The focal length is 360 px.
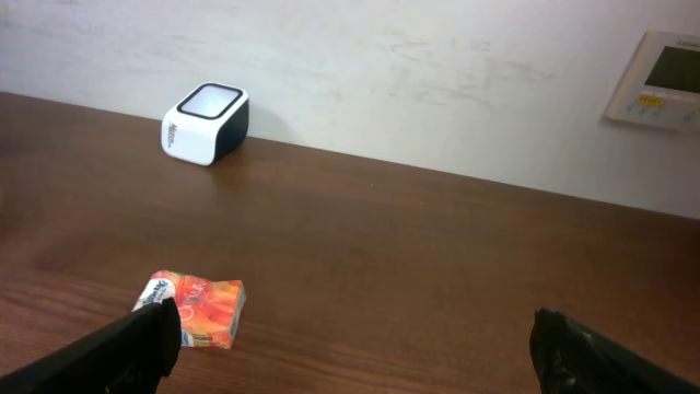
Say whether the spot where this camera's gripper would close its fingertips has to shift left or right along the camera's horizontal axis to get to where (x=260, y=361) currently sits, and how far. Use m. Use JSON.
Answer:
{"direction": "left", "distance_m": 0.064}

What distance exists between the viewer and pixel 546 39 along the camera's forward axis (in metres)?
0.511

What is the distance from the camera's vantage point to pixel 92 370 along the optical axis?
0.068 m

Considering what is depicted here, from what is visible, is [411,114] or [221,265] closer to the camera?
[221,265]

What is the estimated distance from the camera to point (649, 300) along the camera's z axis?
394 mm

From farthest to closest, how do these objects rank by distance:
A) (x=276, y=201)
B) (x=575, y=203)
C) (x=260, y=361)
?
(x=575, y=203)
(x=276, y=201)
(x=260, y=361)

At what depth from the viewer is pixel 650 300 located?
0.394 metres

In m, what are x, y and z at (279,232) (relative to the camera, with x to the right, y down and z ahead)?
(-0.077, 0.042, 0.407)

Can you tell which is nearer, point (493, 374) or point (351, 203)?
point (493, 374)

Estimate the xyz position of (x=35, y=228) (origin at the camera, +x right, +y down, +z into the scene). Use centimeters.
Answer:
(-31.8, 3.3, 35.8)

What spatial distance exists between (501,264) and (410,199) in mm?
155

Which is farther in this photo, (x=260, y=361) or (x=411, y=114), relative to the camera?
(x=411, y=114)

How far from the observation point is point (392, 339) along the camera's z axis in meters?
0.300

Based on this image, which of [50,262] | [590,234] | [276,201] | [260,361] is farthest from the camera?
[590,234]

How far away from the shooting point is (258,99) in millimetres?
607

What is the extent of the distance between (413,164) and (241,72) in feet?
1.093

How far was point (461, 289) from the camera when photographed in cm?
36.5

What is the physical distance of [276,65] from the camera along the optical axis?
1.894ft

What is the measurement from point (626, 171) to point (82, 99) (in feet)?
3.173

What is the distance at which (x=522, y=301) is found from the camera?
0.363 metres

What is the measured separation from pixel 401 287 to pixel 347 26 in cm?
39.6

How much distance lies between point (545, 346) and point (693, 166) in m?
0.709

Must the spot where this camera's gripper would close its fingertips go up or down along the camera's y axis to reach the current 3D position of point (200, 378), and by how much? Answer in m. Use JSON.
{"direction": "down", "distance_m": 0.094}

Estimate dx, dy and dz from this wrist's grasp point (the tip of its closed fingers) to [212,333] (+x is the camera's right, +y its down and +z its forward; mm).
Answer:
(-98, 66, 164)

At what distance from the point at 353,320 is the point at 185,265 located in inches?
6.69

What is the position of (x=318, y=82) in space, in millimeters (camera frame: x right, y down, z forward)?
(-46, -185, 582)

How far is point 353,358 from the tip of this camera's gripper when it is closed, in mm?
207
